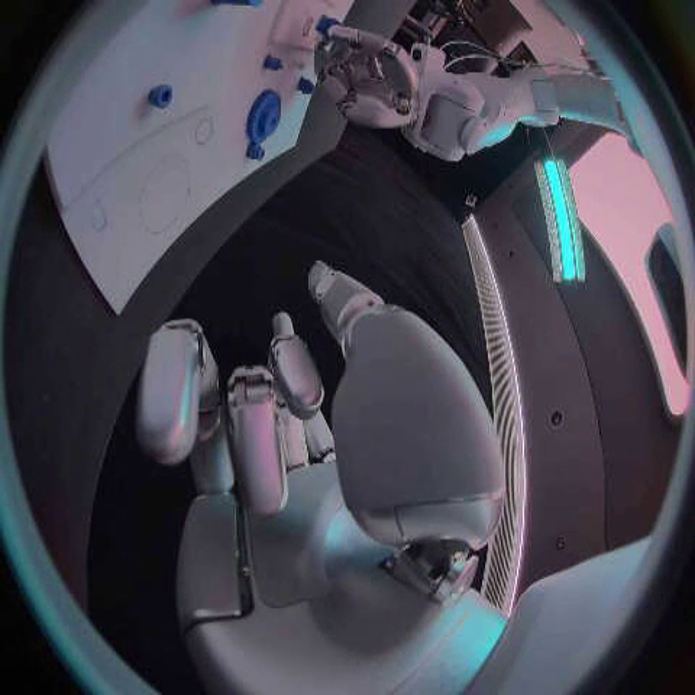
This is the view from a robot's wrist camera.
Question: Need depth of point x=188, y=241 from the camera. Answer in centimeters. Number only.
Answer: 19.4

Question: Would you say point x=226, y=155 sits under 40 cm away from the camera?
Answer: Yes

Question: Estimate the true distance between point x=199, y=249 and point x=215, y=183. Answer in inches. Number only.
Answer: 3.4

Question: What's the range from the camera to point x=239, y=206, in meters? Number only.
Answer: 0.278

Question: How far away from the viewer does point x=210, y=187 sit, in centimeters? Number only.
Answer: 17.5

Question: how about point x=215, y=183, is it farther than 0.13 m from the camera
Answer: Yes

